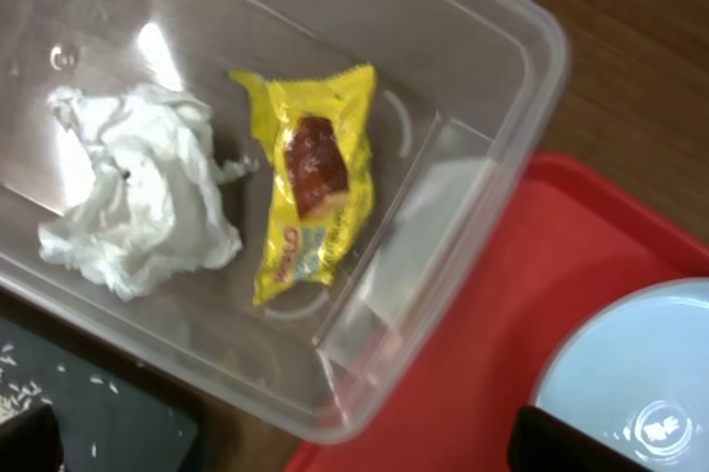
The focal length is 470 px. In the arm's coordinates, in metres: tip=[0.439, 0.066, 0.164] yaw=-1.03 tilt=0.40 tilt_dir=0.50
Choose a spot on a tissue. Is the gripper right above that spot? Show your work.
Tissue: pixel (147, 231)
Spot straight below the gripper: (282, 302)
Gap right in the image ≈ -0.060 m
Gap up in the image ≈ 0.040 m
Image right, in the arm's axes = (cos(yaw), sin(yaw)) = (cos(-1.03), sin(-1.03)) = (0.515, -0.857)
Image up, in the arm's axes = (-sin(yaw), cos(yaw)) = (0.857, 0.515)
Move = gap right × image right + gap up × image up = -0.060 × (0.515, -0.857) + 0.040 × (0.857, 0.515) = (0.003, 0.072) m
Target = tip + move = (0.439, 0.066) + (0.003, 0.072) = (0.442, 0.138) m
Length of the move = √(0.003² + 0.072²) = 0.072 m
Lined up (within 0.02 m)? 0.072 ≥ 0.02, so no
